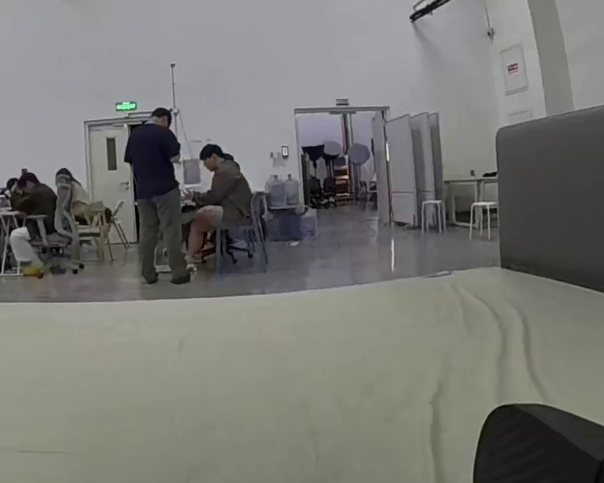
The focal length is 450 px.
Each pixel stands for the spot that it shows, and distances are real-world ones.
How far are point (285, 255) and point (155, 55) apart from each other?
13.215ft

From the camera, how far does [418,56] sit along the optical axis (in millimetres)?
7706

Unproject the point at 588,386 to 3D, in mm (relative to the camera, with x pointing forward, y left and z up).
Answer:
(639, -483, -249)

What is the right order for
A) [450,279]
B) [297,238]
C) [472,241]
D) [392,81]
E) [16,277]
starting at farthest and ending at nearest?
[392,81], [297,238], [472,241], [16,277], [450,279]

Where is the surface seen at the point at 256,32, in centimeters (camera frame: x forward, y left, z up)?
(697.2, 69.4, 352.4)

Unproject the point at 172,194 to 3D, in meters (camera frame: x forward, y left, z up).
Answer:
(3.902, 1.168, 0.415)

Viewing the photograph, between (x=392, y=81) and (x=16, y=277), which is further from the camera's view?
(x=392, y=81)

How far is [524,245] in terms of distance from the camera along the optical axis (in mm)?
1454

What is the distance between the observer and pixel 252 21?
693.4 centimetres

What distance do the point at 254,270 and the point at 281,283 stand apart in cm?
64.3

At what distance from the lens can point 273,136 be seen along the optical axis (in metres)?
7.26

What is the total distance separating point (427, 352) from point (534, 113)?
7811 millimetres

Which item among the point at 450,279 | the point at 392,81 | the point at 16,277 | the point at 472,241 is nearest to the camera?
the point at 450,279

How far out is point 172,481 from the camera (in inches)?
19.32

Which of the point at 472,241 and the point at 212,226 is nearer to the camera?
the point at 212,226

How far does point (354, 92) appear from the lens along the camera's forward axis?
24.633 feet

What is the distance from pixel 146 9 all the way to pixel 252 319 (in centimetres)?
708.8

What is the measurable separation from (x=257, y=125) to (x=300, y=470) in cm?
704.5

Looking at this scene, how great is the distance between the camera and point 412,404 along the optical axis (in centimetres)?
68.2

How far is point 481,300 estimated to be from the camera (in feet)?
3.99

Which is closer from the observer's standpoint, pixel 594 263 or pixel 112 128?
pixel 594 263

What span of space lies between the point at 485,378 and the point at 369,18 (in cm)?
795.9

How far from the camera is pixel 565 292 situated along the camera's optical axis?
116.8 cm
